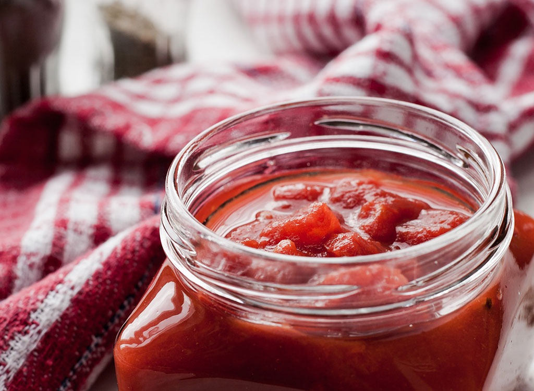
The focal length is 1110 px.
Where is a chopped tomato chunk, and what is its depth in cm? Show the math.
Location: (304, 225)
Opposite edges: (261, 234), (337, 219)
Size in the image = √((337 − 261)² + (234 − 219)²) = 77 px
Actual size ≈ 1.5 cm
Distance = focal length × actual size / size in the image = 1110 × 1.5 / 77 = 21.6 cm
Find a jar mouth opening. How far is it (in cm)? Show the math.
Location: (436, 254)
Opposite edges: (163, 219), (510, 214)
Size in the image = √((510 − 163)² + (219 − 214)²) = 347 px
Actual size ≈ 6.4 cm
Distance = focal length × actual size / size in the image = 1110 × 6.4 / 347 = 20.5 cm
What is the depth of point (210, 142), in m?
0.236
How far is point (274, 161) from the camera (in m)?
0.254
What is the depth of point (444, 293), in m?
0.200
